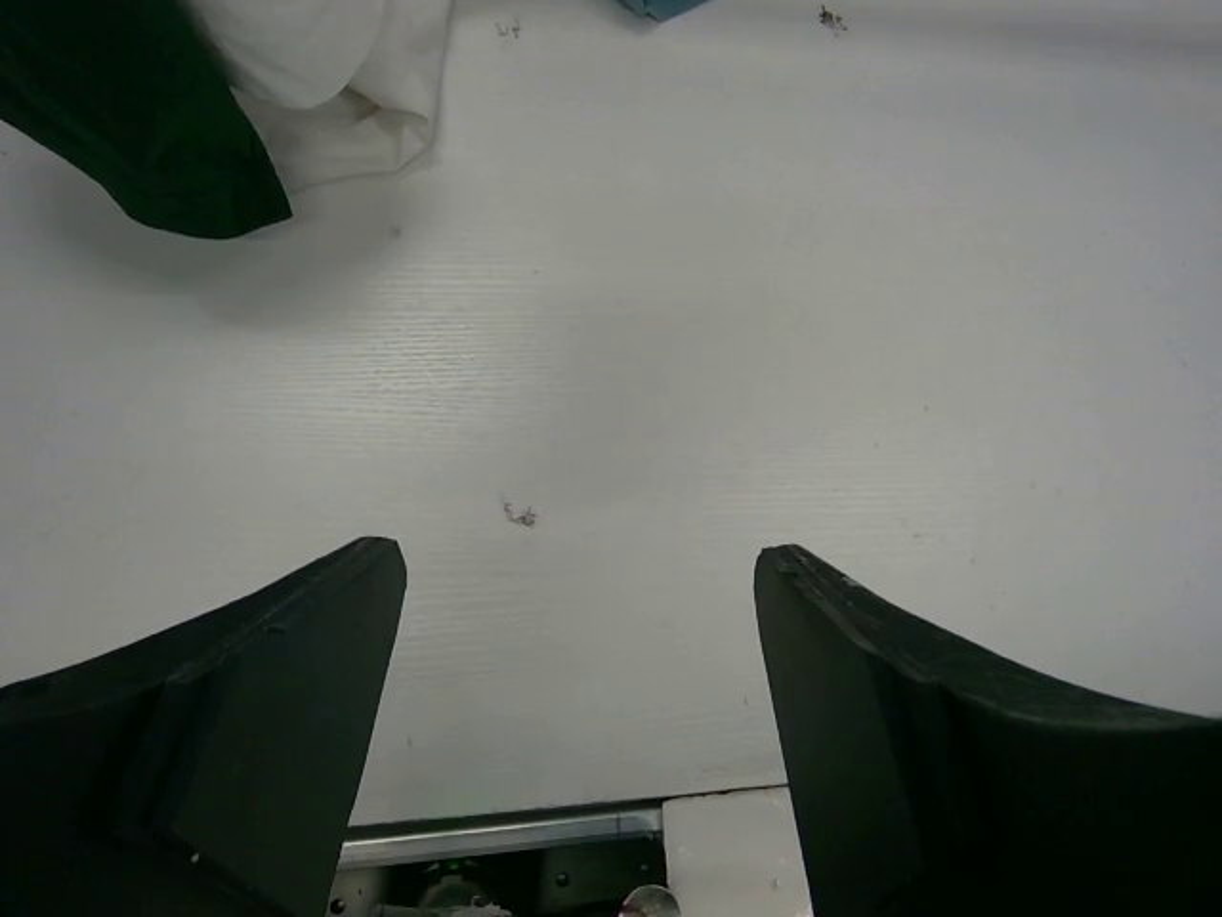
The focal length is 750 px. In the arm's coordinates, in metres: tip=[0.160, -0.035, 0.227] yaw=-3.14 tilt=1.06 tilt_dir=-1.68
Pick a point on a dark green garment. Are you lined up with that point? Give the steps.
Dark green garment: pixel (117, 85)
Where the gripper would land if it went straight down: (507, 577)
Gap right in the picture ≈ -0.140 m
Gap up in the picture ≈ 0.157 m
Picture right, in the arm's axes = (cos(yaw), sin(yaw)) = (cos(-3.14), sin(-3.14)) = (-1.000, -0.002)
Picture up, in the arm's axes = (-sin(yaw), cos(yaw)) = (0.002, -1.000)
Move = gap right × picture right + gap up × picture up = -0.140 × (-1.000, -0.002) + 0.157 × (0.002, -1.000) = (0.140, -0.157) m
New position = tip + move = (0.160, -0.035) + (0.140, -0.157) = (0.300, -0.192) m
Distance to move = √(0.140² + (-0.157)²) = 0.210 m
Lined up (within 0.02 m)? 0.210 ≥ 0.02, so no
